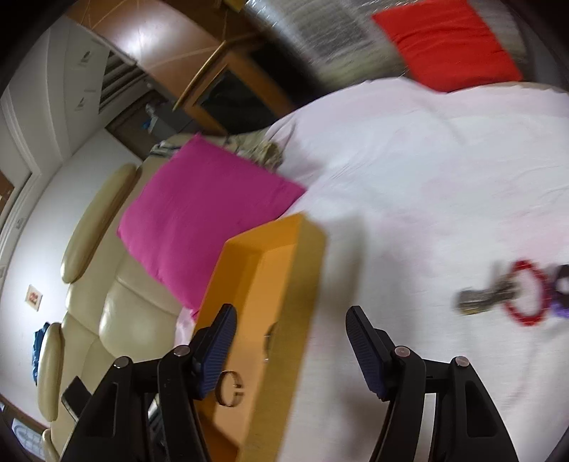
Q1. Does the surface at (118,145) appear deeper in the image than the box located at (301,284)? Write 1 for yes and 0 for no.
A1. 1

Q2. Where in the image do you see a white bedspread, and how far from the camera (in cm)?
A2. (409,184), 27.3 cm

